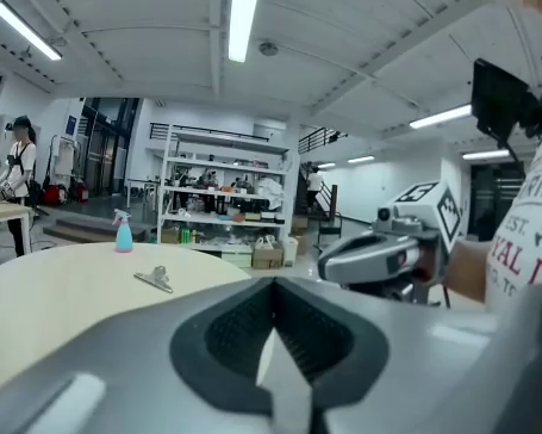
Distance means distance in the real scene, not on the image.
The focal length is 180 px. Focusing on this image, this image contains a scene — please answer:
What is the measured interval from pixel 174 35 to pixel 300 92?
2146mm

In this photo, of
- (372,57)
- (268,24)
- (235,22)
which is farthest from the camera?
(372,57)

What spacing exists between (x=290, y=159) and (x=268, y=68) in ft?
5.011

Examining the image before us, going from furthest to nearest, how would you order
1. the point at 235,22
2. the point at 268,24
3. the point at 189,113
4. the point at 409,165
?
the point at 189,113 > the point at 409,165 > the point at 268,24 > the point at 235,22

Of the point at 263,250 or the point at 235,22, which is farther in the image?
the point at 263,250

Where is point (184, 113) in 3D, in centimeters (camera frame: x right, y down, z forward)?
(-296.7, -341.8, 505.5)

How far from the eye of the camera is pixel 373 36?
3.843 feet

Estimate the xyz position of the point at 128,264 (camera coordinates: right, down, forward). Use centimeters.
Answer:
(-60.6, 22.2, 65.1)

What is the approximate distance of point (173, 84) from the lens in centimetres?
242.4

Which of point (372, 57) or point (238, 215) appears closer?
point (372, 57)

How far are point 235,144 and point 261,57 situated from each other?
1377 millimetres

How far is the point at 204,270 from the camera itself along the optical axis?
761 mm

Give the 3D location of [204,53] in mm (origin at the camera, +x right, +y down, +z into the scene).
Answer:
(-889, -2137, 1691)

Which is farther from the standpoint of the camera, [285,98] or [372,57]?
[285,98]

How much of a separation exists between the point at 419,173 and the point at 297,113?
3.643 m

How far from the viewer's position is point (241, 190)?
275.1 cm

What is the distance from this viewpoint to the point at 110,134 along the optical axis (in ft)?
14.204

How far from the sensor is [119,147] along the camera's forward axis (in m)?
4.757

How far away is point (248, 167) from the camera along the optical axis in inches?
100.80

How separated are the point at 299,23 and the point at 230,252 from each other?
2.906 meters

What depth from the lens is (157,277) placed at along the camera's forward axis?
569mm

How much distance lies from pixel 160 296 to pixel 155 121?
660.2cm

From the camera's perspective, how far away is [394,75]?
171.7cm
